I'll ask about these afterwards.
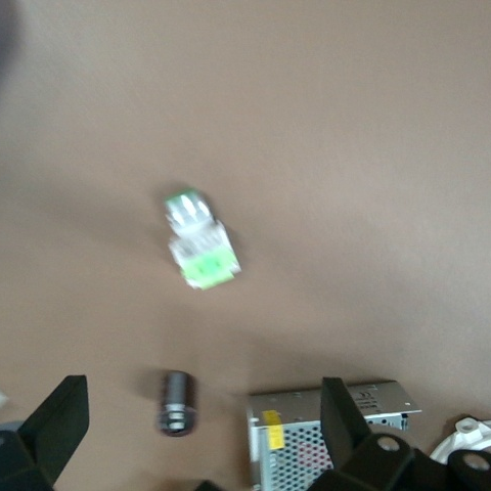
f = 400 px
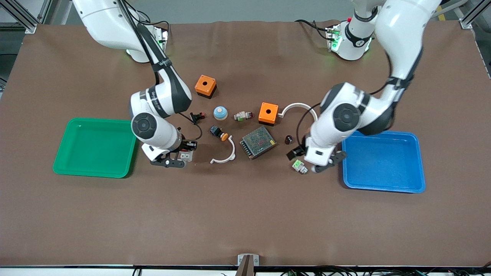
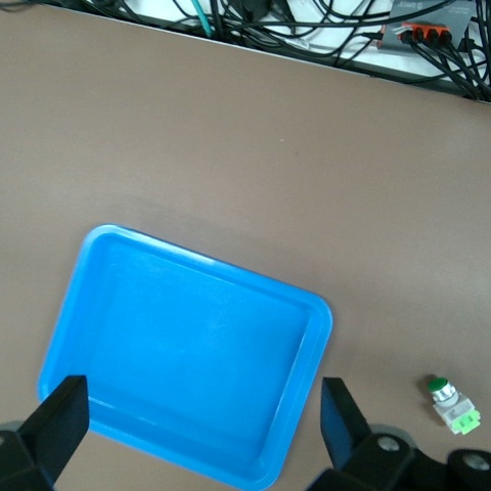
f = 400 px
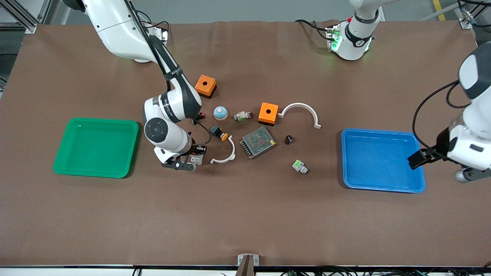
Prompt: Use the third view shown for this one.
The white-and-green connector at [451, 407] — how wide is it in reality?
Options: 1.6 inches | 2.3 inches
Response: 1.6 inches

